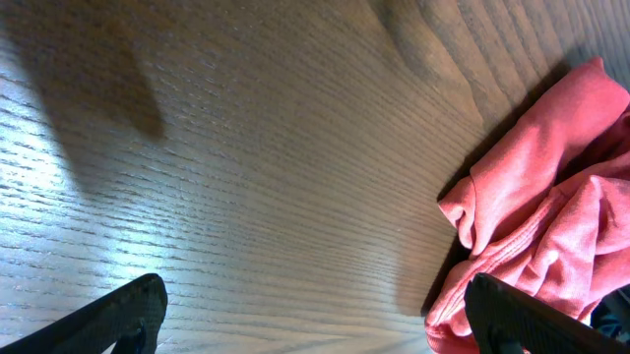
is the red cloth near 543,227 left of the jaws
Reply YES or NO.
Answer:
NO
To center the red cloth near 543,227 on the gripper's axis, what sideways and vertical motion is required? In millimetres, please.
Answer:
165 mm right; 62 mm down
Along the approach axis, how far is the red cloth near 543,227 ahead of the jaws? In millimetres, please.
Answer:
120 mm
